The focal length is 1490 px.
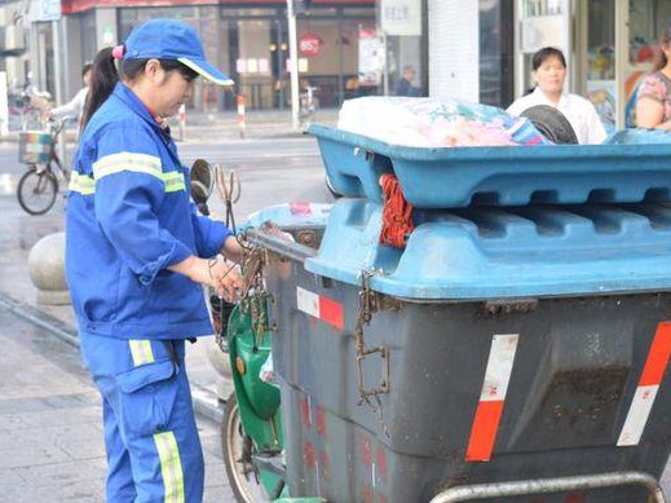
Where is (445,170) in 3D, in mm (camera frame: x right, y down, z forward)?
(267, -198, 3624)

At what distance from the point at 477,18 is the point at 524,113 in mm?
11565

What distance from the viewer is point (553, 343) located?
3.73 m

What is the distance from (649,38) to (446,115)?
11036 millimetres

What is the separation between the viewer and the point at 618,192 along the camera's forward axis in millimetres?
3886

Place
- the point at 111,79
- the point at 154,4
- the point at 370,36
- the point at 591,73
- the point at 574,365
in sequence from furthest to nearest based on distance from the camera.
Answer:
the point at 154,4
the point at 370,36
the point at 591,73
the point at 111,79
the point at 574,365

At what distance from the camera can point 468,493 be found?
3.79 metres

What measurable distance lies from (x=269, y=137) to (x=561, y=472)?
31.7m

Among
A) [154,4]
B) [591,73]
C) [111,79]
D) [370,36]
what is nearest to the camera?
[111,79]

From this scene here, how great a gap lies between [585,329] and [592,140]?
3049 millimetres

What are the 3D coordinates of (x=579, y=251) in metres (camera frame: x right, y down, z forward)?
(0.61, 0.00, 3.75)

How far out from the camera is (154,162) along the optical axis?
4.29 metres

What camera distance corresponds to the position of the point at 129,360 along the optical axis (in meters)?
4.35

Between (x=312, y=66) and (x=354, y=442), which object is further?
(x=312, y=66)

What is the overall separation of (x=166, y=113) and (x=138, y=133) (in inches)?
8.3

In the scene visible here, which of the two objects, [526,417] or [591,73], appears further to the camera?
[591,73]

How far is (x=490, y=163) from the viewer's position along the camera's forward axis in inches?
144

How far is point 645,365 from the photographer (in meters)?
3.87

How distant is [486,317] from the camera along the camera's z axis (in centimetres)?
364

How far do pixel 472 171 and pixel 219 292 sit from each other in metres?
0.97

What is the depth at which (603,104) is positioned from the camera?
583 inches

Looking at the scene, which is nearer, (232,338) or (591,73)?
(232,338)

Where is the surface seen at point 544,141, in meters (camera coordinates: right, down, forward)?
(0.57, -0.30, 4.03)
